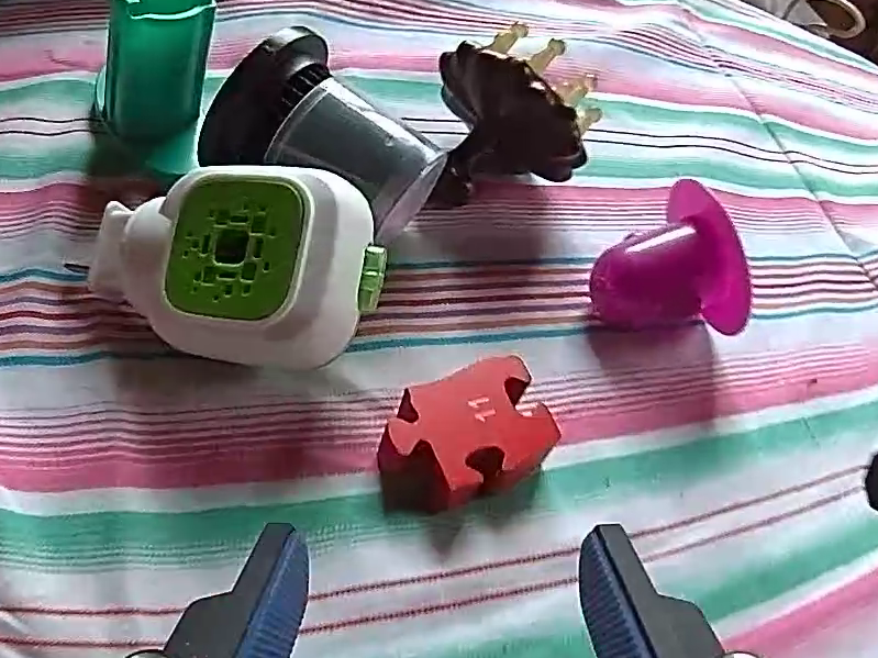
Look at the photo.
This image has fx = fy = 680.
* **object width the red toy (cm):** 3.3
